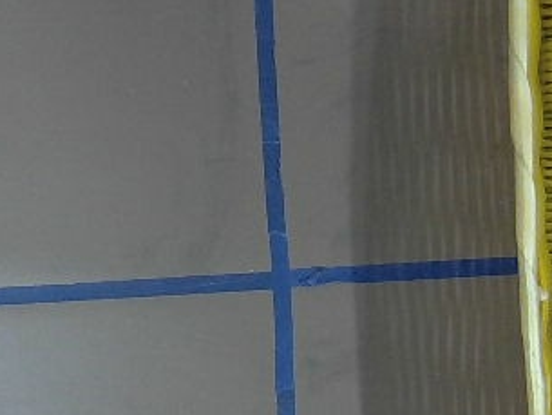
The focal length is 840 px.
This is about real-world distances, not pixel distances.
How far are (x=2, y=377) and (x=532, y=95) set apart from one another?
31.5cm

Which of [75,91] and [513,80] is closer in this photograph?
[513,80]

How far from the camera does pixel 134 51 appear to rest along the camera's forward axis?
0.466 m

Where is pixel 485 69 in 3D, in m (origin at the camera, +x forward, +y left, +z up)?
(0.485, -0.115, 0.076)

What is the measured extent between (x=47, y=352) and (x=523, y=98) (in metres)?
0.281

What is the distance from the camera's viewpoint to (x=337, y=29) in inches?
18.79

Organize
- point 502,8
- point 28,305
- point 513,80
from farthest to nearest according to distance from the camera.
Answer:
1. point 502,8
2. point 28,305
3. point 513,80

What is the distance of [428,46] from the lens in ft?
1.582

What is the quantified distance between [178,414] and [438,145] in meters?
0.209

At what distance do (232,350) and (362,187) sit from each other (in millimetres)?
117

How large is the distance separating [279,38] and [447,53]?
0.094 meters

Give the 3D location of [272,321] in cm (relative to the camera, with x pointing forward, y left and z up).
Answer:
(47.0, 0.2, -6.4)

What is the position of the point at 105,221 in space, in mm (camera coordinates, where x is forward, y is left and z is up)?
(462, 95, -8)

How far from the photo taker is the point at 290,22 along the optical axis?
47.5cm

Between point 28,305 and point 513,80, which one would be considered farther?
point 28,305

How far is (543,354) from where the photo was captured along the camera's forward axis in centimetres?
41.4

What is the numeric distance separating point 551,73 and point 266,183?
0.166m

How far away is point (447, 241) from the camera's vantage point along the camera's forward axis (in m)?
0.481

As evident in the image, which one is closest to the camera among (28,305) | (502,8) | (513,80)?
(513,80)

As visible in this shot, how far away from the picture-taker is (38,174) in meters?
0.459

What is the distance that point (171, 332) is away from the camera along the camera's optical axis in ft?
1.524

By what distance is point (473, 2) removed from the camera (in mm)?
485
